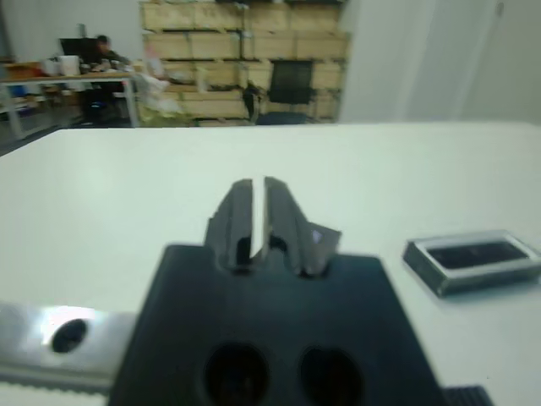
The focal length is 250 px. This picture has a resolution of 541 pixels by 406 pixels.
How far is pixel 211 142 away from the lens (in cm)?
57.0

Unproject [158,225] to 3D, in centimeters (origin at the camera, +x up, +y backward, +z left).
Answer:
(-2.5, -28.8, 11.2)

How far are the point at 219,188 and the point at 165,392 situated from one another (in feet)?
1.12

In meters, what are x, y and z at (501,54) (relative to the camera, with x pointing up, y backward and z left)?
(1.021, -1.624, -1.677)

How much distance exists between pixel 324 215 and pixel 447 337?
0.532ft

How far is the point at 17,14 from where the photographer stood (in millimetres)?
2976

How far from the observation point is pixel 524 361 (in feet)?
0.48

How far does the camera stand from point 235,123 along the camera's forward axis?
2.40 meters

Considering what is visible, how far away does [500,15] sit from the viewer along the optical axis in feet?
5.24

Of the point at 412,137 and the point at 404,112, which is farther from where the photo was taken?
the point at 404,112

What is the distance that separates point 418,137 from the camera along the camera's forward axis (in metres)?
0.58

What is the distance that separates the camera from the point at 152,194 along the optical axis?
35.7 centimetres

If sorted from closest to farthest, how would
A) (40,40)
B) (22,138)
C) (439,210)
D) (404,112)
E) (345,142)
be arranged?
(439,210) → (345,142) → (404,112) → (22,138) → (40,40)

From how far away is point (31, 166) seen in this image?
1.510 feet

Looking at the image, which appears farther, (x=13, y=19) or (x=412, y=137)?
(x=13, y=19)

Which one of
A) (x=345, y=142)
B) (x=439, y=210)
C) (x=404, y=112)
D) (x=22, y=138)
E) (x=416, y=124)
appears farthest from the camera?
(x=22, y=138)

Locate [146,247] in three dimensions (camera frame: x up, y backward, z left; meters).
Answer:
(-0.044, -0.256, 0.112)

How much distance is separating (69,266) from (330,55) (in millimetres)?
2523

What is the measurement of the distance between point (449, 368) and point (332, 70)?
2524mm

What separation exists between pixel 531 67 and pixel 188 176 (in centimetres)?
223.0

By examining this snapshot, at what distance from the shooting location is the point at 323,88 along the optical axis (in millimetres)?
2305

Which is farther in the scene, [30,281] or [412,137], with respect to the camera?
[412,137]

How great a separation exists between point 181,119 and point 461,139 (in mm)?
2082
